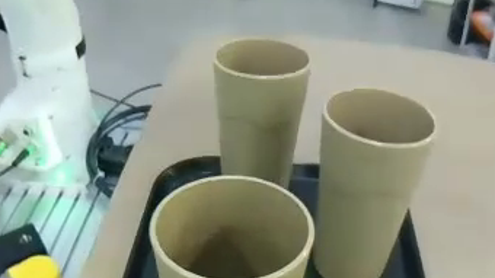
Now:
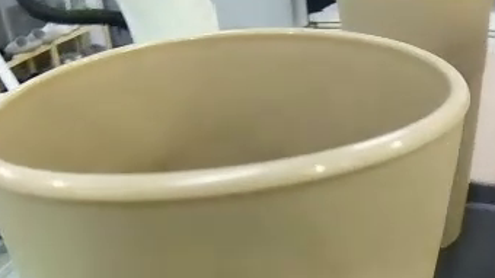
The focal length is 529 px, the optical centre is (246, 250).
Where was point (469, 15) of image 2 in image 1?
[294, 86]
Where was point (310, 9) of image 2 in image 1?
out of view
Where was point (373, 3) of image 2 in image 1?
[241, 80]
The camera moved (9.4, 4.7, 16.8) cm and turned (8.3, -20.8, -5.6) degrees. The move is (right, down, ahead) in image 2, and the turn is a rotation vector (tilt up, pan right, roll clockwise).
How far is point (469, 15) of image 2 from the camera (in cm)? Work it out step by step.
Same point in image 1: (294, 86)
Lens distortion: too large to triangulate
Depth by eye ≈ 21.8 cm
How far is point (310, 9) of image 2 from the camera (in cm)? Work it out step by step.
Same point in image 1: out of view, so can't triangulate
Depth by eye ≈ 339.2 cm
